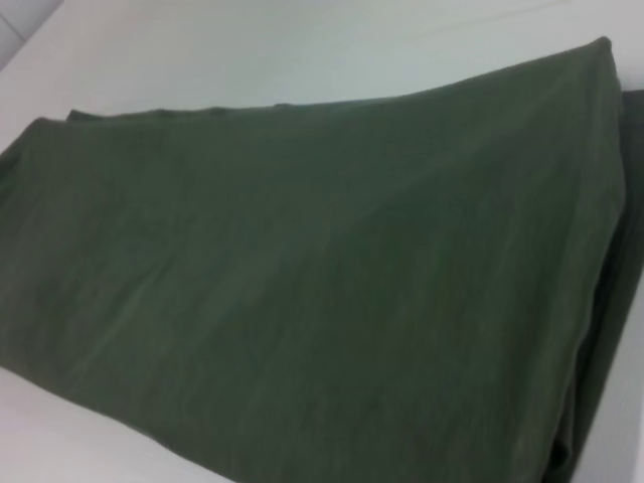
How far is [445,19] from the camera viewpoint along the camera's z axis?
1.313 ft

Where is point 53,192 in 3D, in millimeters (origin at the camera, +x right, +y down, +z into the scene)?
(-226, -42, 507)

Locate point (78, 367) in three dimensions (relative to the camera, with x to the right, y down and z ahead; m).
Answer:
(-0.138, 0.069, 0.341)

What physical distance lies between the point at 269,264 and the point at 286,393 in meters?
0.083

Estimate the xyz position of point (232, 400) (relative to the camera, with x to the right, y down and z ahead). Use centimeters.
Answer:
(-4.2, 7.0, 27.0)

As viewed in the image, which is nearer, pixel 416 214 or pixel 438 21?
pixel 416 214

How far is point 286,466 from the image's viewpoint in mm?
237

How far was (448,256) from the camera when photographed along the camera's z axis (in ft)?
0.865

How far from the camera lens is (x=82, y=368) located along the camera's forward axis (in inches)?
13.33

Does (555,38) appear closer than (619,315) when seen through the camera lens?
No

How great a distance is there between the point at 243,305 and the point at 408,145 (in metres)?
0.121

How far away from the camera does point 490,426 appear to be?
0.683 ft

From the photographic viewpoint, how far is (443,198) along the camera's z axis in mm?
283

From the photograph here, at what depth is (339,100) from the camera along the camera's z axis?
398 millimetres

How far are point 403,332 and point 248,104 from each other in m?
0.265

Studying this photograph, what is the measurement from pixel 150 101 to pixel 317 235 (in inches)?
11.97

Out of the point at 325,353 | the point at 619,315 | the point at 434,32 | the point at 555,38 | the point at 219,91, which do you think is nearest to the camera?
the point at 619,315

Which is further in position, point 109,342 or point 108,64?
point 108,64

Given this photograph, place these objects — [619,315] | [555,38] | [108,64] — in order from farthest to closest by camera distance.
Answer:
[108,64] > [555,38] > [619,315]

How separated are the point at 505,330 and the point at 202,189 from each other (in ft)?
0.786

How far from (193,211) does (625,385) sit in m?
0.271

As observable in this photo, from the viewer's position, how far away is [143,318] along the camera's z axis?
34.2 cm

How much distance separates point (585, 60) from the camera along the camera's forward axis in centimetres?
28.9
